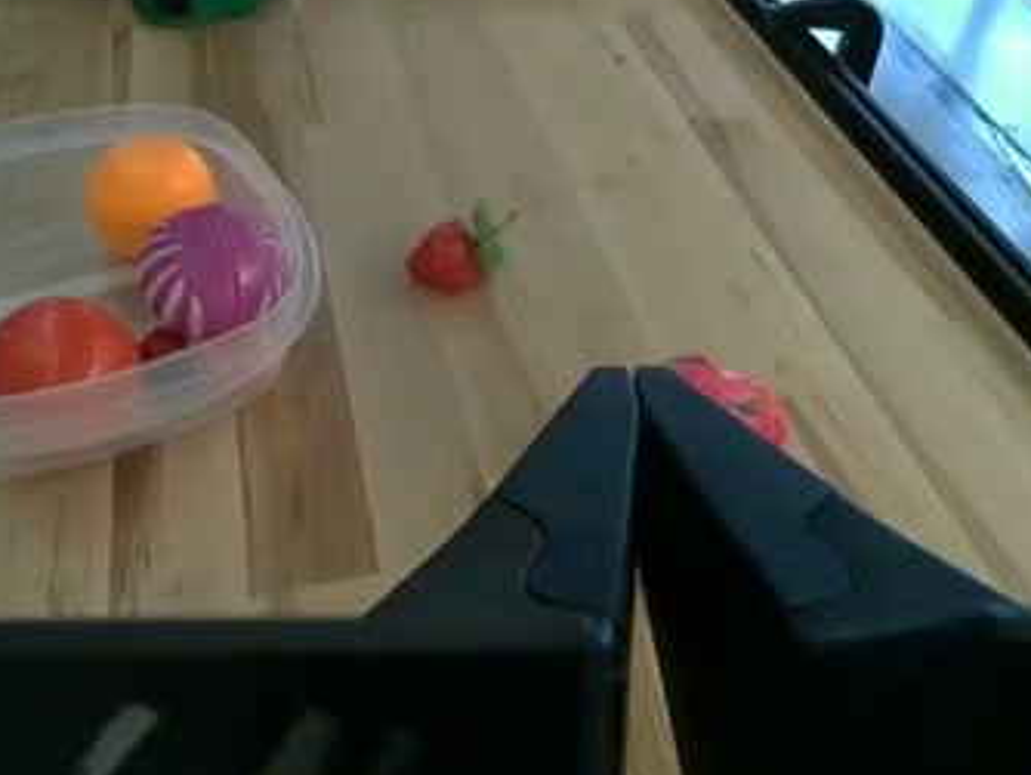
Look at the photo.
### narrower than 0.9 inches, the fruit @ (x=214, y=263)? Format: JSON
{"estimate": false}

